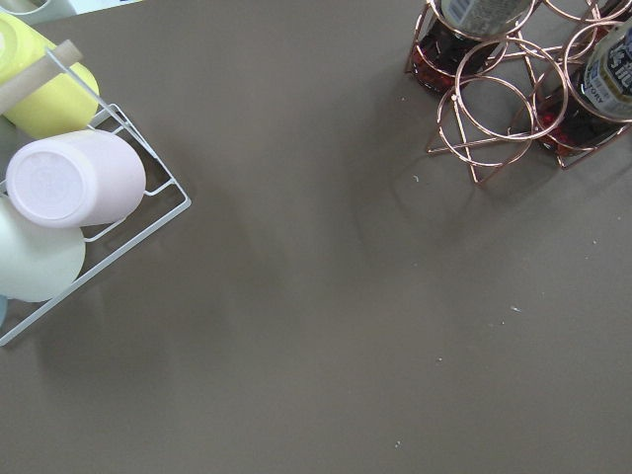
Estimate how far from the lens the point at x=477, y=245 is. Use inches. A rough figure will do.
Roughly 17 inches
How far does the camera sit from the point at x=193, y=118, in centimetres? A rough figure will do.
Roughly 47 centimetres
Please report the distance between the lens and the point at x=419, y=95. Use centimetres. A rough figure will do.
Roughly 47 centimetres
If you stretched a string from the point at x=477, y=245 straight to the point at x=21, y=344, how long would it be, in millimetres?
Roughly 438 millimetres
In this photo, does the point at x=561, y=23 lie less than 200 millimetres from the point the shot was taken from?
No
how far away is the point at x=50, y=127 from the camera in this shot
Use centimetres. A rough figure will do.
Roughly 36 centimetres
